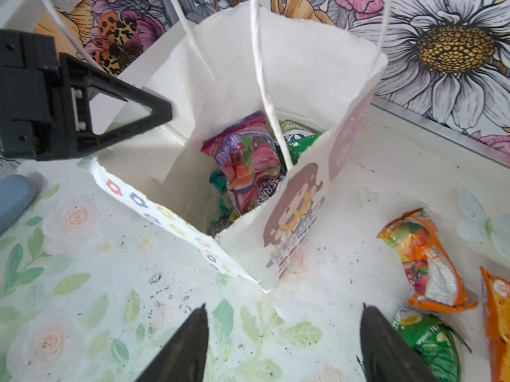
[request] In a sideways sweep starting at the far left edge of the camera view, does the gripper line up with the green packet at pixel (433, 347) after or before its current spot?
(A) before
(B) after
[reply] (B) after
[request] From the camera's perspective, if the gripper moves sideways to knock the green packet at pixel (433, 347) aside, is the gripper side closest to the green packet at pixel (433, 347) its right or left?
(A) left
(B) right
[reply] (B) right
